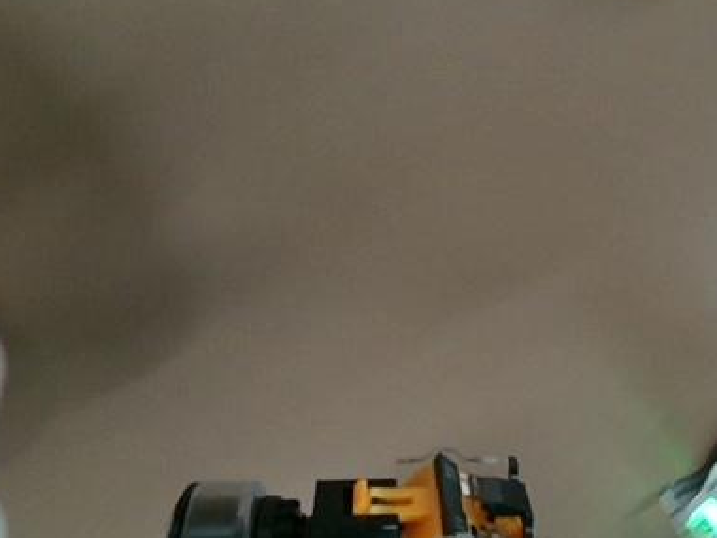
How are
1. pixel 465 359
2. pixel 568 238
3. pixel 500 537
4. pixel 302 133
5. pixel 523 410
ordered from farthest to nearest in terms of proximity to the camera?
pixel 523 410, pixel 465 359, pixel 568 238, pixel 302 133, pixel 500 537

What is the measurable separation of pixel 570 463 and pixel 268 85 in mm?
380

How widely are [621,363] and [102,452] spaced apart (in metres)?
0.372

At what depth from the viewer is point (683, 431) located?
573 mm

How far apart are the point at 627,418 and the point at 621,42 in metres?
0.296

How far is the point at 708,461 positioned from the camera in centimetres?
59.8

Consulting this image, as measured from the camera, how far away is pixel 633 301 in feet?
1.627

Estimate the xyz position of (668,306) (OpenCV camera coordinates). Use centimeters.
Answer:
(22.1, 2.7, 50.4)

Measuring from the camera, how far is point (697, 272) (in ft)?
1.612

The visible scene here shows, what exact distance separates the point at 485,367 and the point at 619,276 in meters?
0.111

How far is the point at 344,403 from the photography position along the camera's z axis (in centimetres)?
50.5

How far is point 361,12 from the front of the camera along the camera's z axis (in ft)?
1.228

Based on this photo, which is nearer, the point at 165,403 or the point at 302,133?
the point at 302,133

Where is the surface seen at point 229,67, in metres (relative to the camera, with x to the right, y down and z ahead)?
(-0.065, -0.101, 0.380)

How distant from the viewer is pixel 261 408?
0.497m

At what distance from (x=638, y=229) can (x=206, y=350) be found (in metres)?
0.288

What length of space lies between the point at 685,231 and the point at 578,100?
0.129 meters

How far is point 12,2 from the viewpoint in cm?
35.2

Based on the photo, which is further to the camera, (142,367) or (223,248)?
(142,367)

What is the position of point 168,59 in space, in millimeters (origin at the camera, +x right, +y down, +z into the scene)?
(-93, -103, 374)

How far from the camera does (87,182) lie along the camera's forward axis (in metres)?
0.400

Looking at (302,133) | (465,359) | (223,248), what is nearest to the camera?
(302,133)

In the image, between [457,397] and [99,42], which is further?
[457,397]
